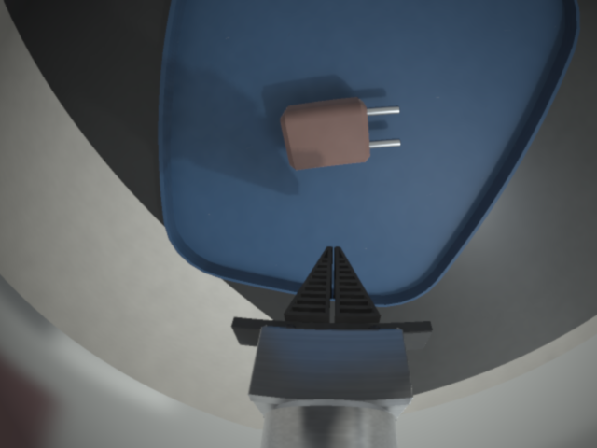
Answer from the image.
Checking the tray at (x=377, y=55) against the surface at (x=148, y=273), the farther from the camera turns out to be the surface at (x=148, y=273).
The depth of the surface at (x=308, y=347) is 9.4 cm.
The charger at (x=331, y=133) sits 13.0 cm from the camera.
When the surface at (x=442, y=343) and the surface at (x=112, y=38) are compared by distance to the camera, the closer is the surface at (x=112, y=38).
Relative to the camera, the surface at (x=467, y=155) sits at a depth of 14.9 cm.
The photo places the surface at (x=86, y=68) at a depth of 13.2 cm.
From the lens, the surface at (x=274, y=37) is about 12.1 cm away.
